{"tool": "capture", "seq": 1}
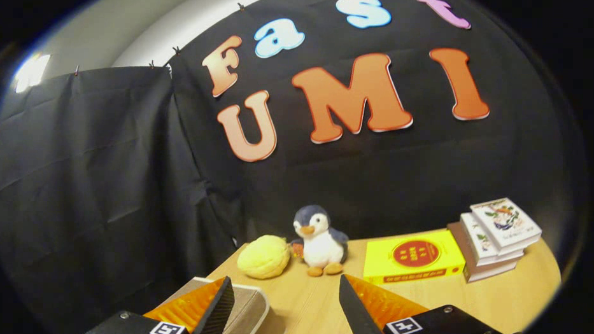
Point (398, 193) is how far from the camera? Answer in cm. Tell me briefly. Depth: 68.8 cm.
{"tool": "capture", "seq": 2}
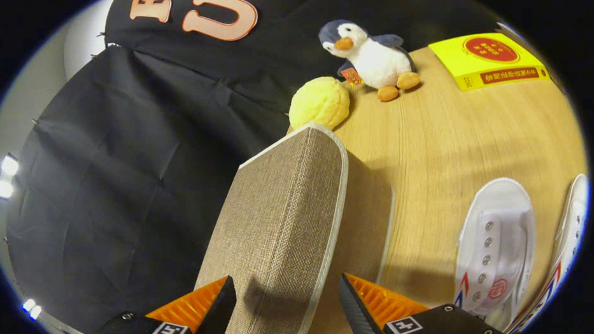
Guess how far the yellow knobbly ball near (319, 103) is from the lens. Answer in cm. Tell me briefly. Maybe 47.8 cm.
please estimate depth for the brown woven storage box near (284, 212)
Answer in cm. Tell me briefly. Maybe 16.1 cm.
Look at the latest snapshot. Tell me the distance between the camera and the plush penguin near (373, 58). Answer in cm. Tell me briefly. 37.1 cm or so.
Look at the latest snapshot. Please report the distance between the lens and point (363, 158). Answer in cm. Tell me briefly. I'd say 37.7 cm.
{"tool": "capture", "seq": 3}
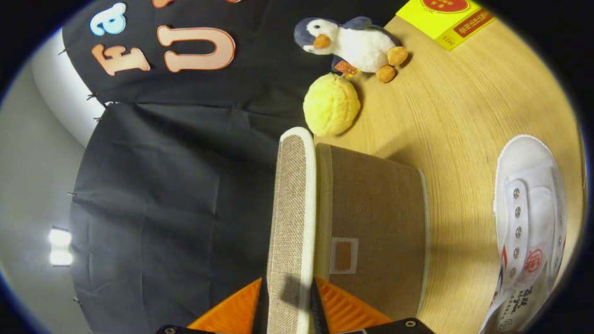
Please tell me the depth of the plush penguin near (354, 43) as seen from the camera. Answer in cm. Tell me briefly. I'd say 35.0 cm.
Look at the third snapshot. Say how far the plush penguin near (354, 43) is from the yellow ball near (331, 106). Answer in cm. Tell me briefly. It comes to 18.8 cm.
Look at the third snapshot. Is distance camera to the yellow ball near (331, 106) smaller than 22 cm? no
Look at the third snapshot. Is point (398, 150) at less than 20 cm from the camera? no
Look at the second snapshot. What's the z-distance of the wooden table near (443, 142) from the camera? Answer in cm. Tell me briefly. Depth: 25.8 cm.
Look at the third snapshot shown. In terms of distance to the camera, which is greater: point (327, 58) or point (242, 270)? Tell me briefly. point (242, 270)
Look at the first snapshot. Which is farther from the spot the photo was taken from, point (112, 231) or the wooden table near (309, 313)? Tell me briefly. Farther: point (112, 231)
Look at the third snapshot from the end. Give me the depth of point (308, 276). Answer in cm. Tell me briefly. It's about 51.0 cm away.
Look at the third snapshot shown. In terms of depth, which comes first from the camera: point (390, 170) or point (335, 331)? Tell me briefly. Should be point (335, 331).
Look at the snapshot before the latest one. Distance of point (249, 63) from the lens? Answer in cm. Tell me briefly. Its depth is about 85.7 cm.
